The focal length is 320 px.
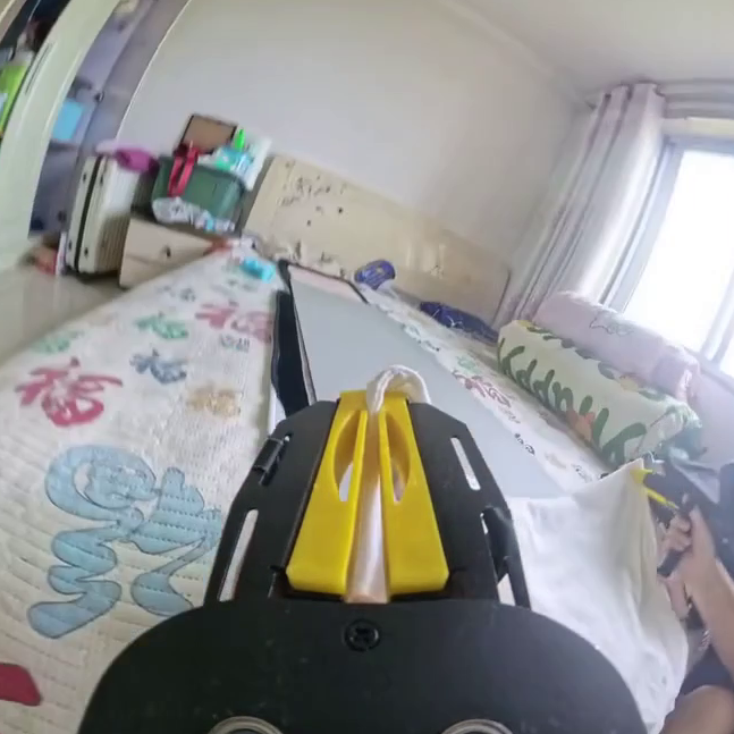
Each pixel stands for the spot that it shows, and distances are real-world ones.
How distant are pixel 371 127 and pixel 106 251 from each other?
3417mm

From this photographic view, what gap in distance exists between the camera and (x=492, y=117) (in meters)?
3.418

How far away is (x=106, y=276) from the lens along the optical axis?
2833 mm

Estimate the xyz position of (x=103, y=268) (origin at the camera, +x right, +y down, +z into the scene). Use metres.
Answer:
(-2.923, -1.133, 2.744)

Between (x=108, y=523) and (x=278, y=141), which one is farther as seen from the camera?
(x=278, y=141)

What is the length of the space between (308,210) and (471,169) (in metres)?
2.259

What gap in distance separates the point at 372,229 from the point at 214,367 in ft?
11.470

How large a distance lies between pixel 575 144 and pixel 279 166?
158.02 inches

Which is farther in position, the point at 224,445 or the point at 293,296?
the point at 293,296

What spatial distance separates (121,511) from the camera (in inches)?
14.32

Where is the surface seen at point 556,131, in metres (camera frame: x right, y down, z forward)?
(2.823, -3.592, 3.536)

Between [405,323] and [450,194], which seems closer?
[405,323]

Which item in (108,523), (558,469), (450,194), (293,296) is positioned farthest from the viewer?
(450,194)

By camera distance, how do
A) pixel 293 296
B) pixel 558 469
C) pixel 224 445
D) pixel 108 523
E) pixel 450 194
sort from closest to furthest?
1. pixel 108 523
2. pixel 224 445
3. pixel 558 469
4. pixel 293 296
5. pixel 450 194

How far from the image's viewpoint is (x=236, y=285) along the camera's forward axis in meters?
1.748

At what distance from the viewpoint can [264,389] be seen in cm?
84.2

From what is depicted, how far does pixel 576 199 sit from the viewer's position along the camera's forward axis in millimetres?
3197

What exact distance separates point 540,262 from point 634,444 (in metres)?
2.900

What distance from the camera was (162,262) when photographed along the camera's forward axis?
2.615 metres

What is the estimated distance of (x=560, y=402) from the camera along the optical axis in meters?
2.020

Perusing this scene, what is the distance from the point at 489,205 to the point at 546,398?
3.127 meters

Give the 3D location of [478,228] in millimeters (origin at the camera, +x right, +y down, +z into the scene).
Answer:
(1558, -1960, 4118)

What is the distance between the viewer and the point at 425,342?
237.7 centimetres
